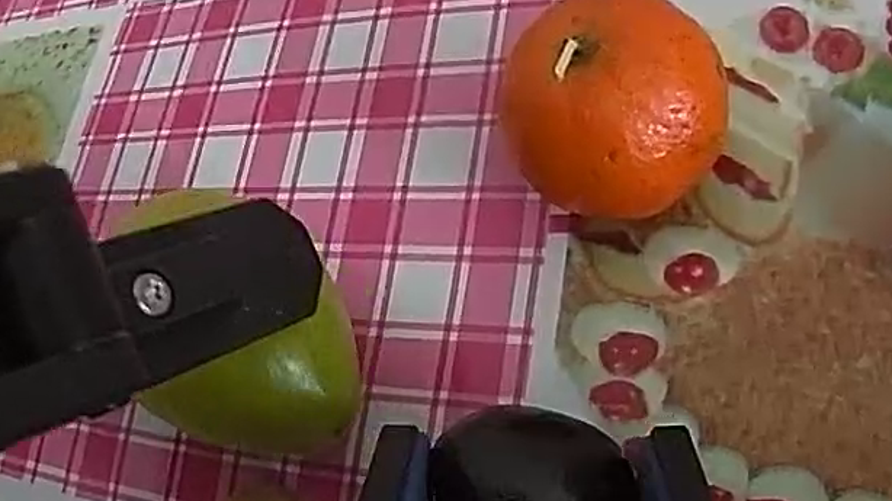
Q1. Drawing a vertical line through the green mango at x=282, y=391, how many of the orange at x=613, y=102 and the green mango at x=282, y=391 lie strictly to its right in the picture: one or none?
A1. One.

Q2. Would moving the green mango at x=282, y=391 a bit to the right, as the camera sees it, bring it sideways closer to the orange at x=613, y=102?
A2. Yes.

